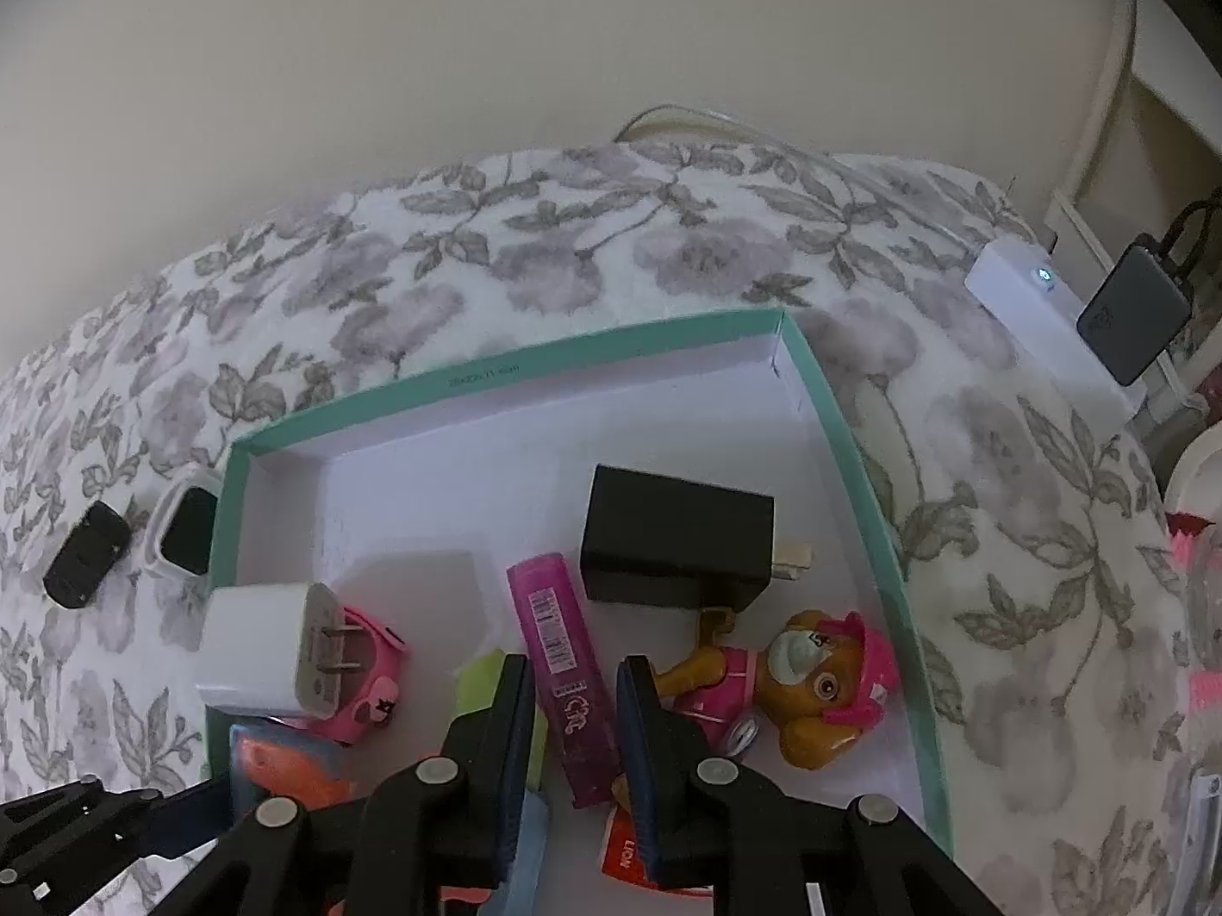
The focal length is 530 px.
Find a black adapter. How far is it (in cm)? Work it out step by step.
Position in the image: (663, 540)
Edges: (585, 531), (771, 561)
Apparent span = sqrt((771 - 585)**2 + (561 - 531)**2) = 188 px
Actual span ~ 5.0 cm
Depth = focal length * actual span / apparent span = 530 * 5.0 / 188 = 14.1 cm
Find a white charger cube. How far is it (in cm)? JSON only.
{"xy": [270, 641], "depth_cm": 13.8}
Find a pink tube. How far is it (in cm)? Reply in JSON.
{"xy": [571, 692], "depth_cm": 15.2}
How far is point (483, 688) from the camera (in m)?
0.152
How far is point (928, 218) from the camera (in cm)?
22.2
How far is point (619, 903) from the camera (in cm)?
13.5
